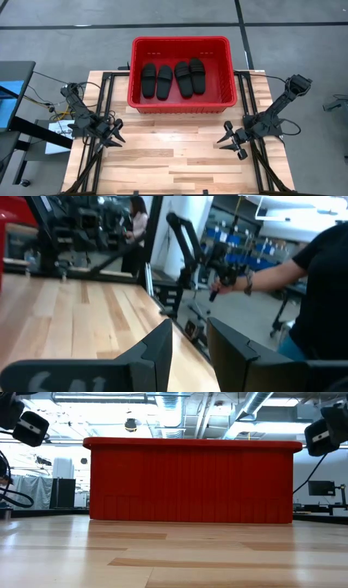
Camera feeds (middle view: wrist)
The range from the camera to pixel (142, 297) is 0.70 m.
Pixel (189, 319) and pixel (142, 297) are 0.28 m apart.
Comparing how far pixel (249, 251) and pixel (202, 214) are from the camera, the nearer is pixel (202, 214).
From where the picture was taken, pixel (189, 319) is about 0.49 m away.
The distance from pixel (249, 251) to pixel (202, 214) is 1.86 m.
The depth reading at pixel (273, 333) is 2.56 m.
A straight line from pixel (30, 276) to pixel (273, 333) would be 2.82 m long.
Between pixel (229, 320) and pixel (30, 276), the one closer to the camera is pixel (30, 276).
